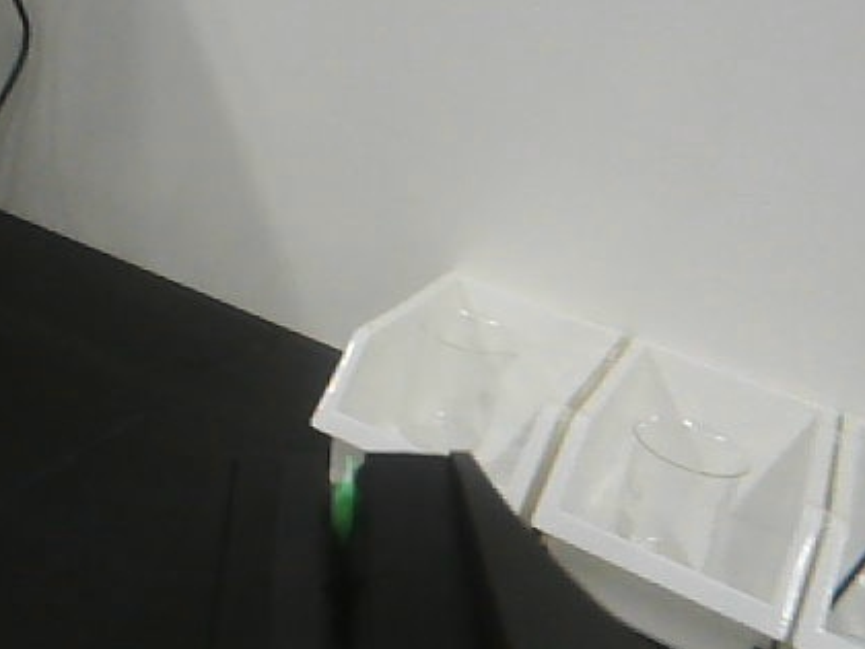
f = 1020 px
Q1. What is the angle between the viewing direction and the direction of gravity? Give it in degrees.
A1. Roughly 67°

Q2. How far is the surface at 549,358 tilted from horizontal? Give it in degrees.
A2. Roughly 65°

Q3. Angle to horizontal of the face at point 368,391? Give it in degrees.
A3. Roughly 83°

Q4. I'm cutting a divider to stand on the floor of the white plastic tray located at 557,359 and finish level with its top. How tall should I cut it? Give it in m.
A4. Roughly 0.10 metres

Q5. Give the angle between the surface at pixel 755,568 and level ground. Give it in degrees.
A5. Roughly 76°

